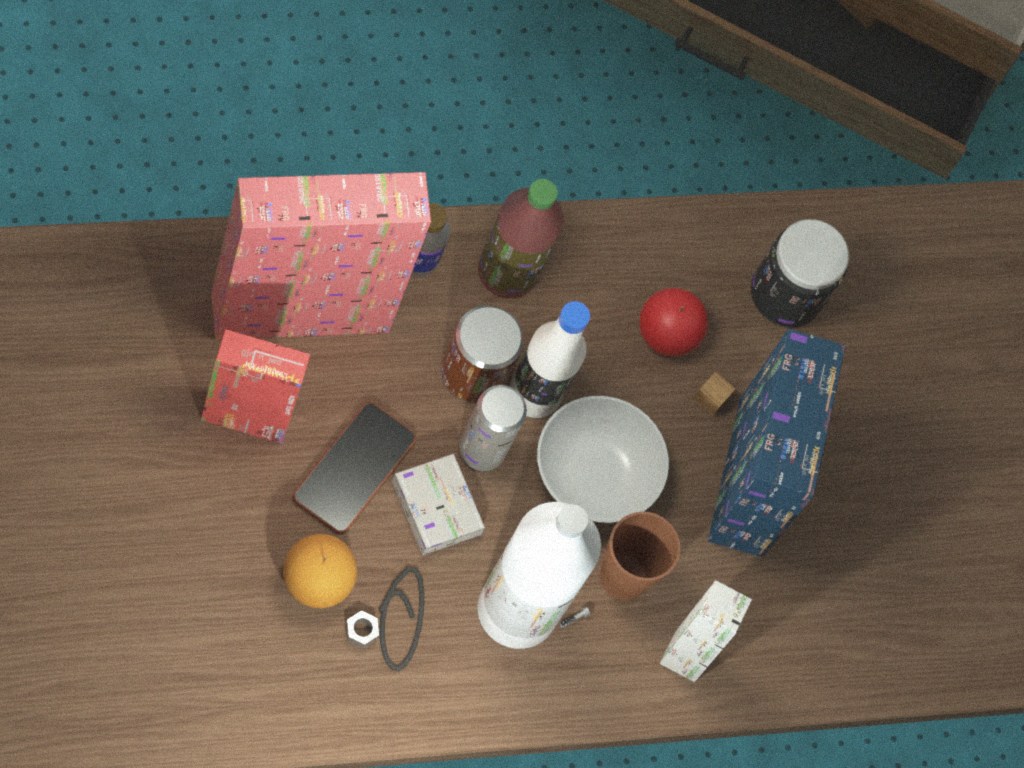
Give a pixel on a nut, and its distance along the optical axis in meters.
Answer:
[366, 620], 3.403 meters

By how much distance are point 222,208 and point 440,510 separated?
122.9 centimetres

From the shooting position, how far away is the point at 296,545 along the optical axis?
3375 mm

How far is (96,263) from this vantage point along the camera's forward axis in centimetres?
350.5

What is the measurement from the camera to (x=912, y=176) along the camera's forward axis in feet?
15.670

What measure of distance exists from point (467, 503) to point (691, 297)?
0.347m

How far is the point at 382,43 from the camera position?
4700mm

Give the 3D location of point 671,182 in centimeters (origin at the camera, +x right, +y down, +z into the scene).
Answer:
(23.4, -29.6, 470.2)

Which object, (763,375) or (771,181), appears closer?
(763,375)

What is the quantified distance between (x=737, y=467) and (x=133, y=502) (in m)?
0.650

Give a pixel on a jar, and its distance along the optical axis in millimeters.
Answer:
(800, 273), 3514 millimeters

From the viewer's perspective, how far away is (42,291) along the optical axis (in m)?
3.483

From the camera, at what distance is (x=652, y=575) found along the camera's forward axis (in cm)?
346.1

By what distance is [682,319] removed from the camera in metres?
3.529

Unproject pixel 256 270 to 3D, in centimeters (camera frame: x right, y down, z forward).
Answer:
(-26.5, -11.8, 332.3)

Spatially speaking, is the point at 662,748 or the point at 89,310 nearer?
the point at 89,310

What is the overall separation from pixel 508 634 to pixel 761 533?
0.979 feet

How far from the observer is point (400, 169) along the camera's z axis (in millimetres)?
4633

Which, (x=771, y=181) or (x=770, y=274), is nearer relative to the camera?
(x=770, y=274)
